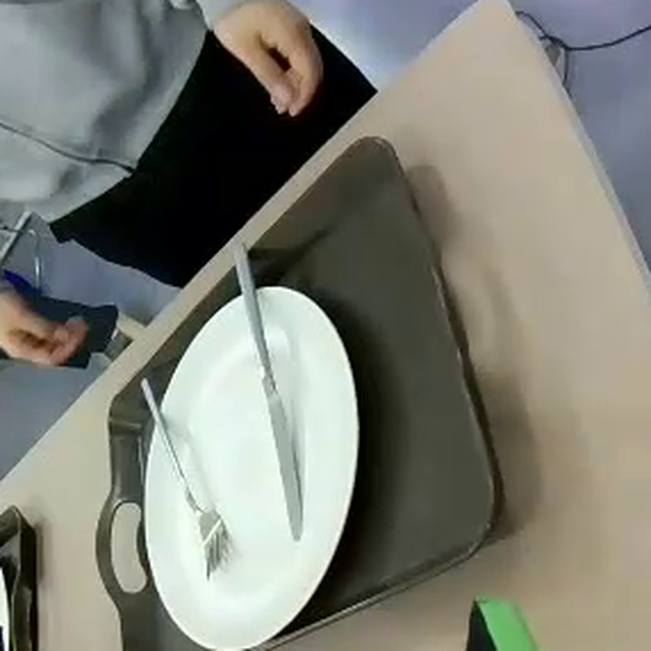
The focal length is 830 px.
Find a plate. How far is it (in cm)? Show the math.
Location: (237, 608)
Endpoints: (221, 649), (281, 289)
Size in the image = √((281 − 221)² + (649 − 289)²) = 365 px
Actual size ≈ 25.7 cm
Distance = focal length × actual size ÷ size in the image = 830 × 25.7 ÷ 365 = 58.4 cm
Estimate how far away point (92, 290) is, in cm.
326.9
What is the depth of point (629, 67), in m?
1.394
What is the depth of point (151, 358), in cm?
73.0
